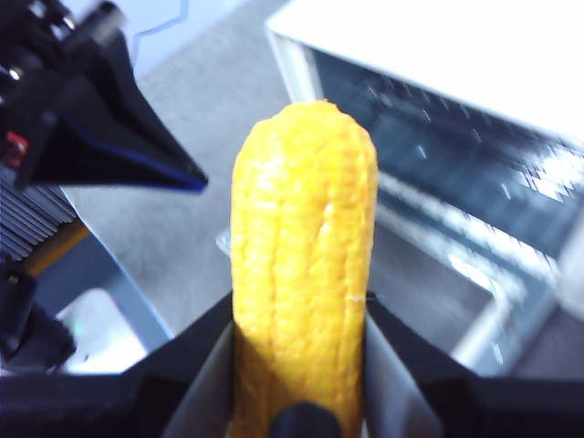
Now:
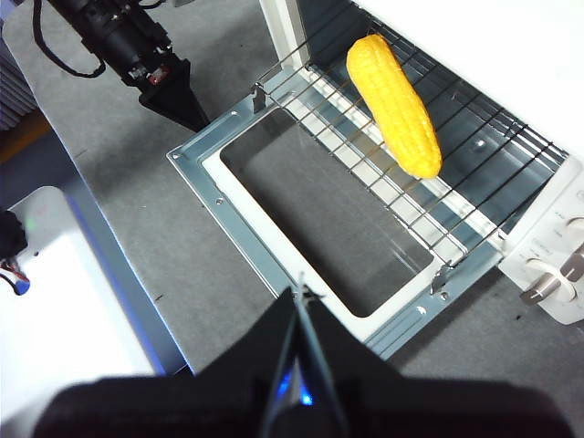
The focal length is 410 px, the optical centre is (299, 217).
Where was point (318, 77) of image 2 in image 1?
hidden
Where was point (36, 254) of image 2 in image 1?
[85, 358]
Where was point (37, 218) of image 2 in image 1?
[85, 321]
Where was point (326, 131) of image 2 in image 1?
hidden
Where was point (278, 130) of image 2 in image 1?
hidden
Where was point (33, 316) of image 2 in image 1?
hidden
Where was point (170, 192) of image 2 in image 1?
[217, 277]
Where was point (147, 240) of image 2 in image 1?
hidden
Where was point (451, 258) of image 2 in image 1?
[512, 294]
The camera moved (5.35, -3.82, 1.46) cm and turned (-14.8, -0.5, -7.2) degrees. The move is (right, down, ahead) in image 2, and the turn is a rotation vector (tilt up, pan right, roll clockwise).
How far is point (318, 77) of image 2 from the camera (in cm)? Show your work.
In image 1: hidden, so can't triangulate
Estimated depth ≈ 42.2 cm
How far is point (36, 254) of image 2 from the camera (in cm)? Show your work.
In image 1: (85, 358)
Lens distortion: small
With the camera's turn undone = (85, 358) rotated by (14.8, 0.5, 7.2) degrees = (90, 221)
Parallax in x = 90 - 36 = 54 px
Pixels from centre = 90 - 299 = -209 px
Depth = (focal length × move right - pixels from centre × move ahead) / parallax = (410 × 5.35 - (-209) × 1.46) / 54 = (2193.5 - (-305.14)) / 54 = 2498.64 / 54 = 46.3 cm
